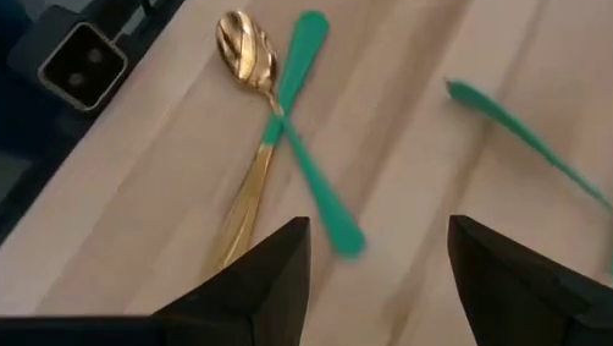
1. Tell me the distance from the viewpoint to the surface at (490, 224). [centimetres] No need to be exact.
21 centimetres
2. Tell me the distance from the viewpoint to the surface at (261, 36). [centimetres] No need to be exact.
26 centimetres
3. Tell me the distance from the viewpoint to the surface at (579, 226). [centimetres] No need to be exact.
21 centimetres
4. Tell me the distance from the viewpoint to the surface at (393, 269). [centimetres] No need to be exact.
21 centimetres
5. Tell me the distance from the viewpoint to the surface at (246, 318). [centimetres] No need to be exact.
6 centimetres
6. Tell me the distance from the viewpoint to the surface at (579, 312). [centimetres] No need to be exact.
6 centimetres
